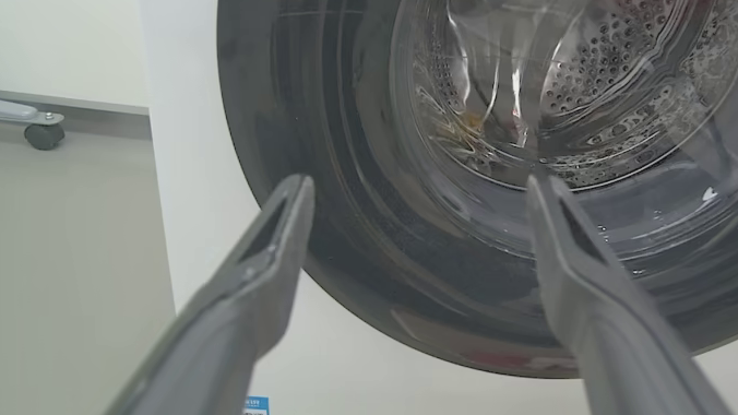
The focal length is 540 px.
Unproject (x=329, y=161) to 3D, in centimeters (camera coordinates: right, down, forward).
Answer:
(-2.7, -3.2, 37.0)

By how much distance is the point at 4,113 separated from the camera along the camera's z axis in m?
1.050

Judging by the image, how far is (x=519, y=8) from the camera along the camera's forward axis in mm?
359

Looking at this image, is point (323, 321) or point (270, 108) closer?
point (270, 108)

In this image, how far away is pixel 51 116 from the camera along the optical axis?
1052 mm

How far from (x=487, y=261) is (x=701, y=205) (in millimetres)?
174

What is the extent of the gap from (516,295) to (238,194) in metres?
0.230

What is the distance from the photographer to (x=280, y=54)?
1.053 feet

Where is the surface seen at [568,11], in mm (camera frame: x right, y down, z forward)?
(141, -139, 360)

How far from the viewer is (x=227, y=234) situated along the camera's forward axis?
16.49 inches

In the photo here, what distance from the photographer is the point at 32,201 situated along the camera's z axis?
876 mm

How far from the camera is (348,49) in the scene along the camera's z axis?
0.333 meters

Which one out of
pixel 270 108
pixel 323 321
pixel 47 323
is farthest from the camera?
pixel 47 323

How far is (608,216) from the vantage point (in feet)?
1.386

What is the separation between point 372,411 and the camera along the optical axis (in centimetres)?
55.3

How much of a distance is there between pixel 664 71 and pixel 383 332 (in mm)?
305

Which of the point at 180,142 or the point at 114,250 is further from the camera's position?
the point at 114,250

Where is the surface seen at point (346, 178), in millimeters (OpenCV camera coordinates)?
(-15, -21, 380)

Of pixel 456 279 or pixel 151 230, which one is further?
pixel 151 230

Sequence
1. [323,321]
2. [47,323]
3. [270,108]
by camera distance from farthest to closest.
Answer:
1. [47,323]
2. [323,321]
3. [270,108]

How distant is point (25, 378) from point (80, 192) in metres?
0.367

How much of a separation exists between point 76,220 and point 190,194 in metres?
0.554

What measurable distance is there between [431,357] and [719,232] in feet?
0.845
